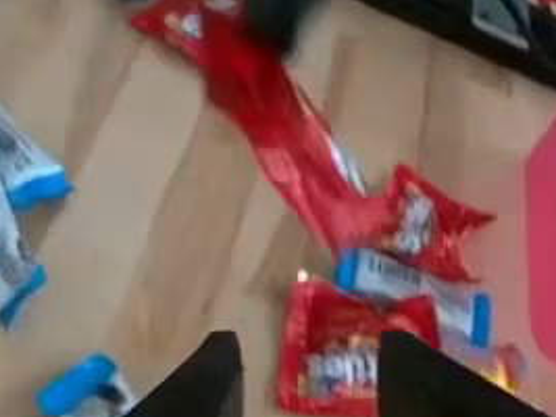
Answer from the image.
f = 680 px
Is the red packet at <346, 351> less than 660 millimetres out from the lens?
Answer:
yes
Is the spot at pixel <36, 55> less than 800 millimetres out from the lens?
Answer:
yes
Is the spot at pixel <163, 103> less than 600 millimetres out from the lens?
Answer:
yes
